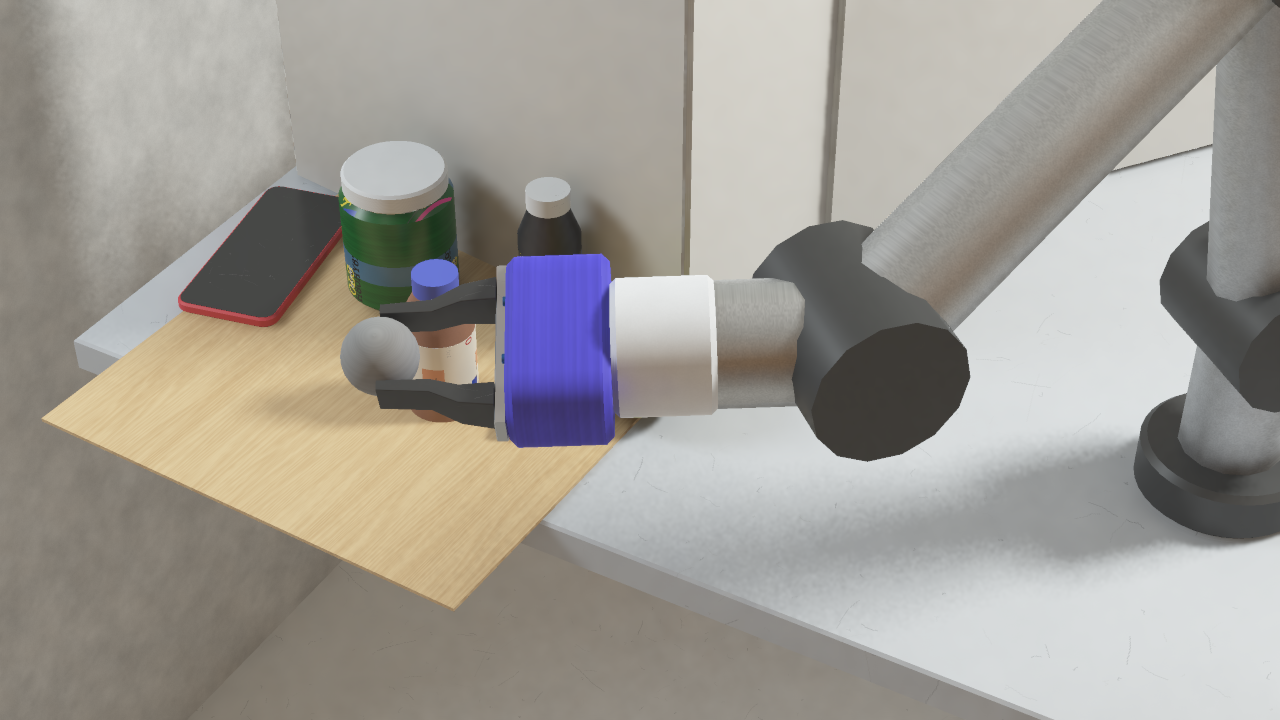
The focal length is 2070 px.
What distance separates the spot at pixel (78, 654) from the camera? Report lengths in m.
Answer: 2.10
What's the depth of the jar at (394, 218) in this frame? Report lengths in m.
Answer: 1.40
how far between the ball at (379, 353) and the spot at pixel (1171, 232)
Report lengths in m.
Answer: 0.74
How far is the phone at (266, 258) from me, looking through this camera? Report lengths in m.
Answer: 1.49
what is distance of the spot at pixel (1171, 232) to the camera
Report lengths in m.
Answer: 1.54
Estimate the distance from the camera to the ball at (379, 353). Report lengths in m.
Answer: 1.02
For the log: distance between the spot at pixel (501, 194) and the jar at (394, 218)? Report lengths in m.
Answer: 0.09
